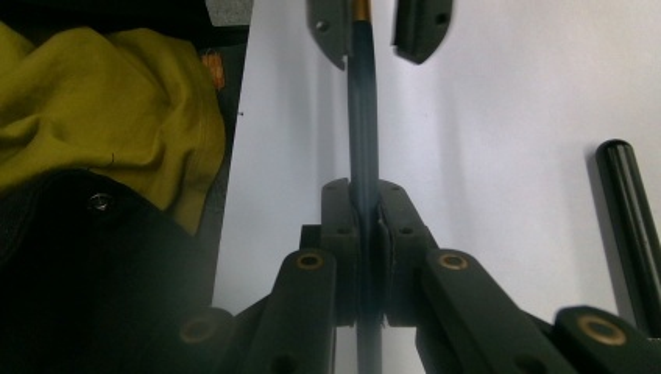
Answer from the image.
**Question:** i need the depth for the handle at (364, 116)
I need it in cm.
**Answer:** 8.5 centimeters

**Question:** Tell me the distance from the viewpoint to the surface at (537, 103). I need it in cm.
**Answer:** 15.4 centimeters

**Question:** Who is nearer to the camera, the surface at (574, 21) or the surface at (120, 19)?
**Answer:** the surface at (574, 21)

